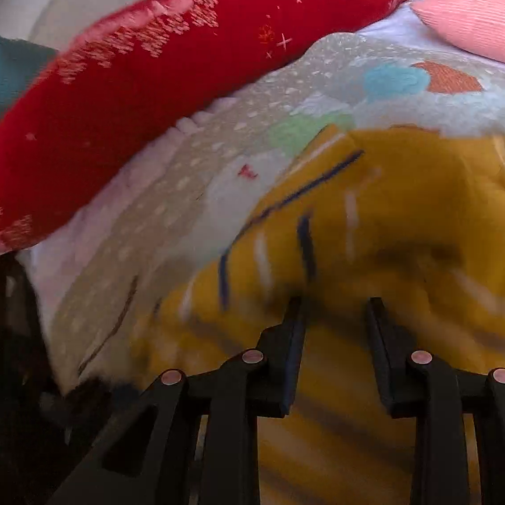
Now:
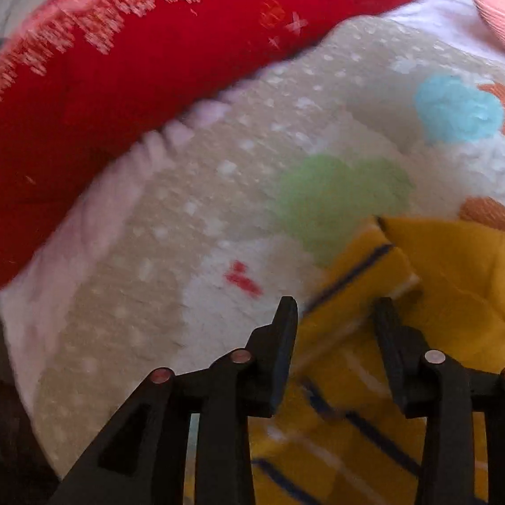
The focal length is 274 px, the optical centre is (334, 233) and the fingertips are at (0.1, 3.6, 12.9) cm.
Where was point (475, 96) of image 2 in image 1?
[408, 71]
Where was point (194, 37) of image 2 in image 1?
[215, 51]
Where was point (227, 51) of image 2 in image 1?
[237, 62]
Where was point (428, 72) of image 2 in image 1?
[375, 63]
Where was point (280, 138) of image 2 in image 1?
[275, 108]
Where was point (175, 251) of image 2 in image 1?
[203, 168]
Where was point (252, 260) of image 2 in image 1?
[256, 163]
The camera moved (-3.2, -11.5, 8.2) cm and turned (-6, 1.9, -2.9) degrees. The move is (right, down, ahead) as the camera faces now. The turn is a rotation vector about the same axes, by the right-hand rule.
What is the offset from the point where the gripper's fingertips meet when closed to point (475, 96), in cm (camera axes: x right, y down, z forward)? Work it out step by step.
In image 1: (408, 71)
Lens distortion: too large to triangulate
Estimated depth ≈ 21.5 cm
Right of the camera ≈ 13.7 cm
Down from the camera ≈ -13.2 cm
From the fingertips = (right, down, depth) − fingertips = (13.7, -13.2, 21.5) − (0.1, 3.6, 12.9) = (13.6, -16.8, 8.6) cm
Would closing now pinch that exact spot? no
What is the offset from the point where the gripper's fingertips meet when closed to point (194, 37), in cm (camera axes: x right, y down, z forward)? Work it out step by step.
In image 1: (215, 51)
Lens distortion: too large to triangulate
Estimated depth ≈ 18.3 cm
Right of the camera ≈ -13.1 cm
Down from the camera ≈ -18.4 cm
From the fingertips = (right, down, depth) − fingertips = (-13.1, -18.4, 18.3) − (0.1, 3.6, 12.9) = (-13.2, -22.0, 5.4) cm
Would closing now pinch that exact spot? no
